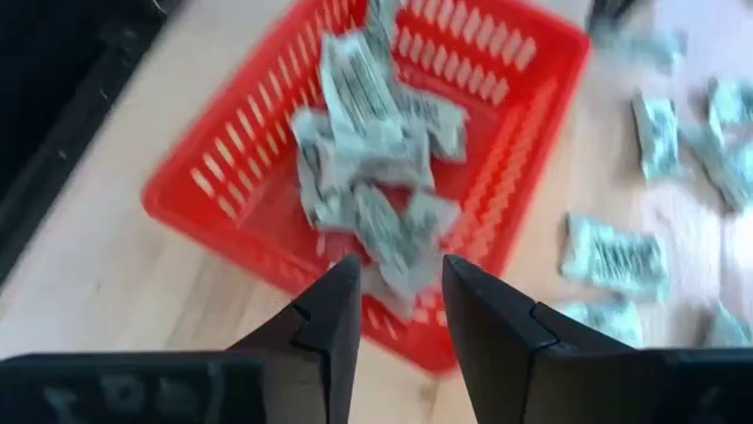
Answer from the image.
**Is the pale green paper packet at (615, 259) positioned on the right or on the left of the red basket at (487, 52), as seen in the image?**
right

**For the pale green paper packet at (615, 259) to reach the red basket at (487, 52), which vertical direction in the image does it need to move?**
up

